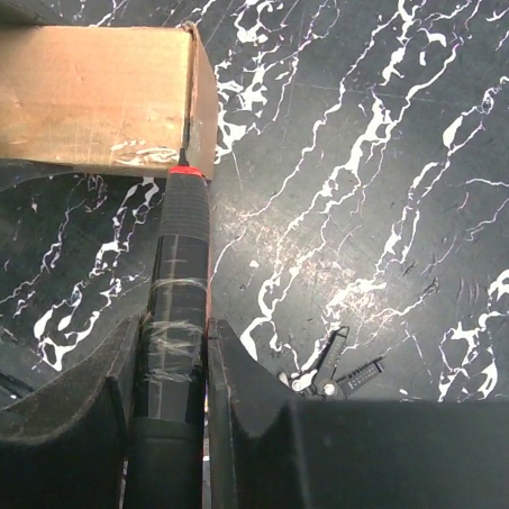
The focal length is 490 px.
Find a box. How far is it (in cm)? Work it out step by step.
Pixel: (91, 98)
Edges: (63, 163), (65, 27)
Span in pixels = √((65 − 63)² + (163 − 27)²) = 136 px
Actual span ≈ 5.9 cm
Depth = focal length × actual span ÷ span in pixels = 490 × 5.9 ÷ 136 = 21.3 cm
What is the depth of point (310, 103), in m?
0.393
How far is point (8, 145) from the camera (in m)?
0.220
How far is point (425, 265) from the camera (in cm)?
37.9
